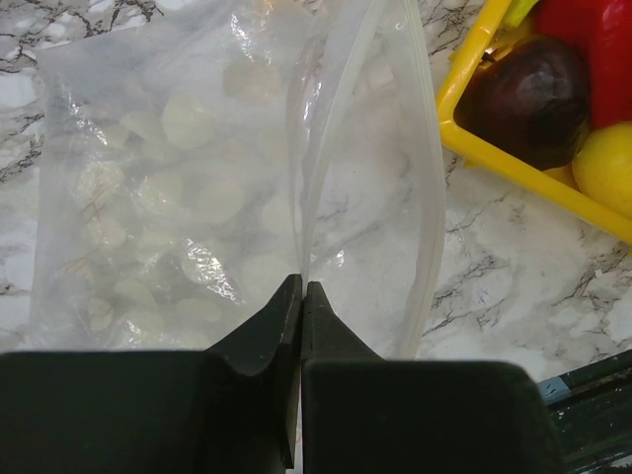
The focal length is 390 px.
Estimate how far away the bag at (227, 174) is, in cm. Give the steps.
Real size ≈ 29.1 cm
Edge pixels: (42, 171), (441, 178)
Apparent size = sqrt((441 - 42)^2 + (178 - 171)^2) = 399 px
Depth = focal length * real size / apparent size = 390 * 29.1 / 399 = 28.4 cm
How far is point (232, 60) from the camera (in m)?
0.270
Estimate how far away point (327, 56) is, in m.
0.266
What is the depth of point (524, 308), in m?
0.308
